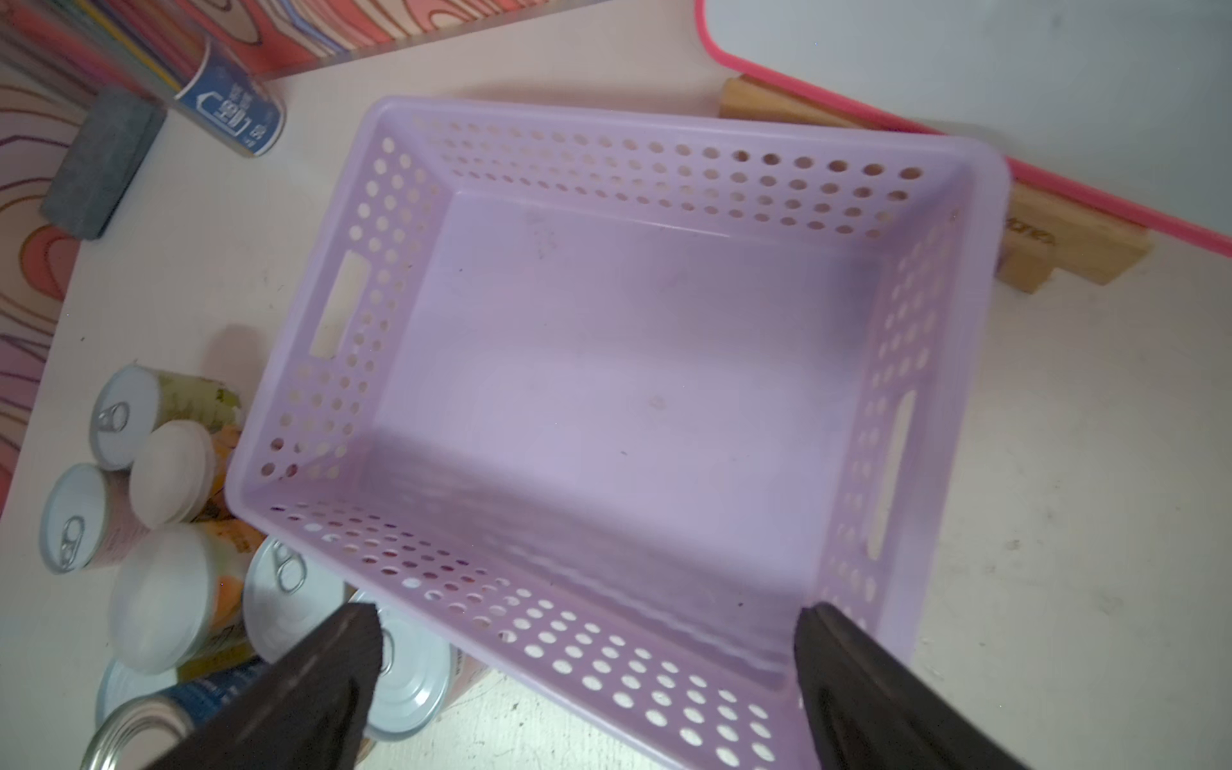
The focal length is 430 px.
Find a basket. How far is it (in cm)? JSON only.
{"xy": [605, 421], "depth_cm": 28.4}
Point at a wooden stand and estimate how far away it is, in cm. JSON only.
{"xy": [1059, 233], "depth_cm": 18.5}
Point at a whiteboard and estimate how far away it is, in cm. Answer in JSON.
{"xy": [1093, 86], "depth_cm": 16.8}
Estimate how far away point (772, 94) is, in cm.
22.9
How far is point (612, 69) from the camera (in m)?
0.340
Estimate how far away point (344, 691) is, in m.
0.082
